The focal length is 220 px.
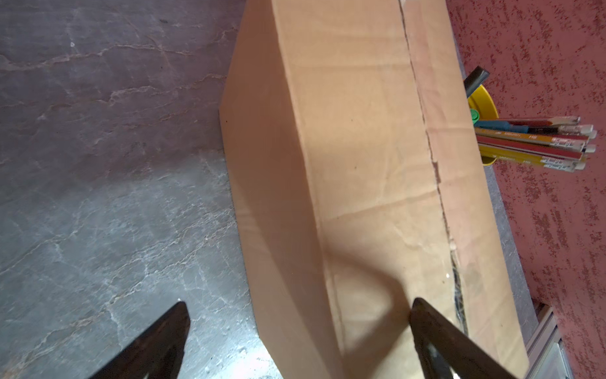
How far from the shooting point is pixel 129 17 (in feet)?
0.69

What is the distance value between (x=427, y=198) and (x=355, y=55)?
0.07 m

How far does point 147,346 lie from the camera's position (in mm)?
71

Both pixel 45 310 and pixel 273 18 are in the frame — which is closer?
pixel 273 18

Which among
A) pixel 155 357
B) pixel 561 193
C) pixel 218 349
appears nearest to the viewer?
pixel 155 357

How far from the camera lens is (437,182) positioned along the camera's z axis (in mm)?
108

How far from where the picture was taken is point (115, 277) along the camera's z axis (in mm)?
184

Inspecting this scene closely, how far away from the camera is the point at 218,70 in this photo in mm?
242

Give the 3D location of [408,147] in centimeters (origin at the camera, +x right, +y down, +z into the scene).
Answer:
(4.9, -1.8, 10.3)

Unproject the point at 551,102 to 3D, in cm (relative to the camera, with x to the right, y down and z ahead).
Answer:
(47.3, -15.5, 42.7)

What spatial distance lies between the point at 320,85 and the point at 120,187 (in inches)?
7.83

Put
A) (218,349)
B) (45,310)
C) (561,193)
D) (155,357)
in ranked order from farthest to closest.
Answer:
(561,193) > (218,349) > (45,310) > (155,357)

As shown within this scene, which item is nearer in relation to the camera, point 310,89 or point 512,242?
point 310,89

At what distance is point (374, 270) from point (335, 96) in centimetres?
6.9

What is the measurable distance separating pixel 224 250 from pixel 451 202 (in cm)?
19.7

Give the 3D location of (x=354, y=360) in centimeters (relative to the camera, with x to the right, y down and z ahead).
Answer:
(1.9, 6.0, 8.5)

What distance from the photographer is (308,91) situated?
0.09 metres

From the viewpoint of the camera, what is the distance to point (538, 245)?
50.4 centimetres

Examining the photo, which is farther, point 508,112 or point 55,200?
point 508,112

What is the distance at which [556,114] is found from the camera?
0.43 meters

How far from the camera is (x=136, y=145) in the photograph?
0.20 meters

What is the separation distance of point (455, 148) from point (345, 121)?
70 mm

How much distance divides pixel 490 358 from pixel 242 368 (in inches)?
8.86
